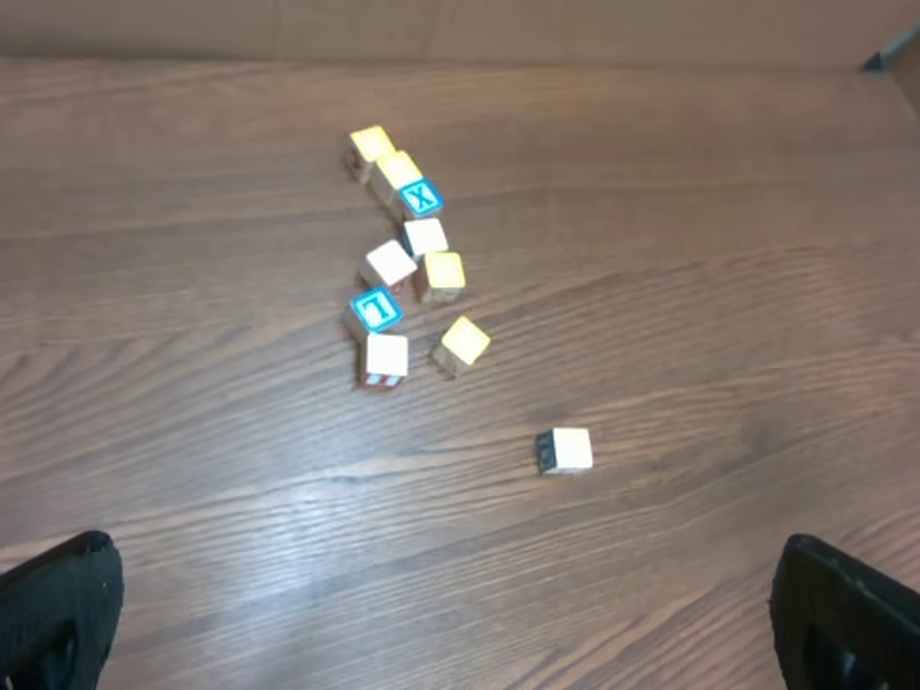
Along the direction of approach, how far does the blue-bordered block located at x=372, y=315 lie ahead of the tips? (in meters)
0.356
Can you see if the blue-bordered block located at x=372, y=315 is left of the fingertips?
Yes
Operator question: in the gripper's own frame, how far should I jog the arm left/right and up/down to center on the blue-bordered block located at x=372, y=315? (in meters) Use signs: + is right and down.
[-0.048, 0.111]
